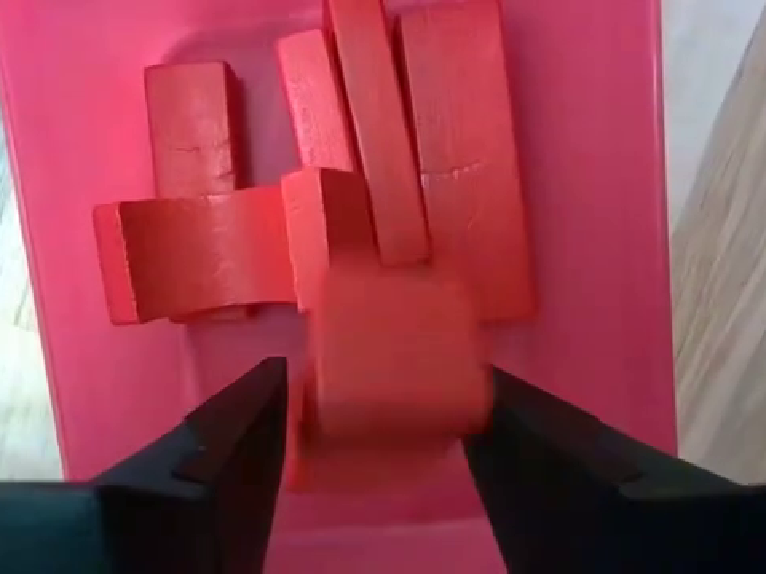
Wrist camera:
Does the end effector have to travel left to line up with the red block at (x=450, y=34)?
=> No.
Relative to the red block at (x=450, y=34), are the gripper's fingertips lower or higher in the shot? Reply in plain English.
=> In the shot, the gripper's fingertips appear lower than the red block at (x=450, y=34).
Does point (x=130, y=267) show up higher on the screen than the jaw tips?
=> Yes.
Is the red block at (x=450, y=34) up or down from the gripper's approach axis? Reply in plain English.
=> In the end effector's frame, pointing straight at the red block at (x=450, y=34) requires the gripper to move up.
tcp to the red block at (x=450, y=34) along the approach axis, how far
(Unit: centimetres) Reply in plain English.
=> Depth-wise, along the approach, the red block at (x=450, y=34) lies in front of the fingers by 5.8 cm.
